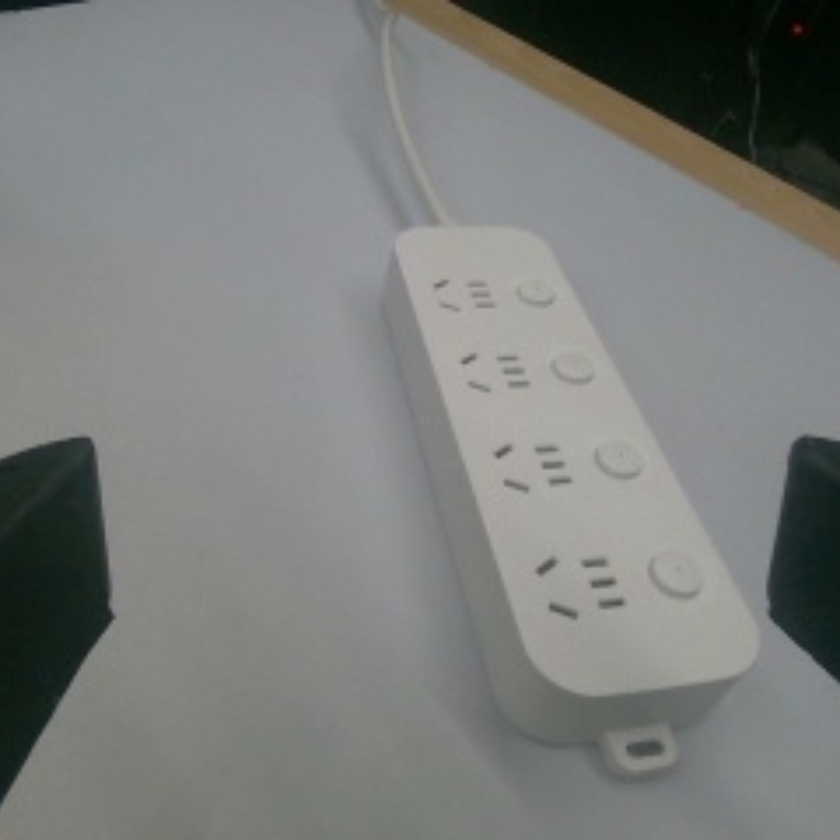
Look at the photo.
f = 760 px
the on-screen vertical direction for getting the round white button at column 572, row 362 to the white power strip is down
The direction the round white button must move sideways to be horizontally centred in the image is left.
